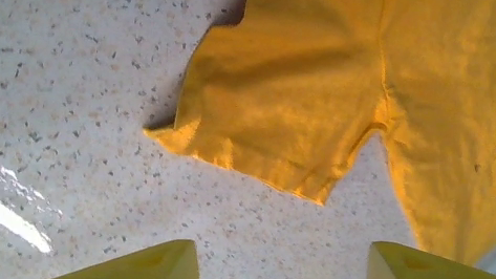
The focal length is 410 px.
Operator: What is the depth gap between the gripper fingertips and the yellow cloth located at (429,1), along the approach direction only in m?
Robot: about 0.227m
Operator: How far left or right should I steer the arm to line up with the yellow cloth in m?
Robot: 0.103m to the right
Operator: Quick one: in the hand's frame, is the yellow cloth up or down from the tool line, and how far in m?
Robot: 0.011m up
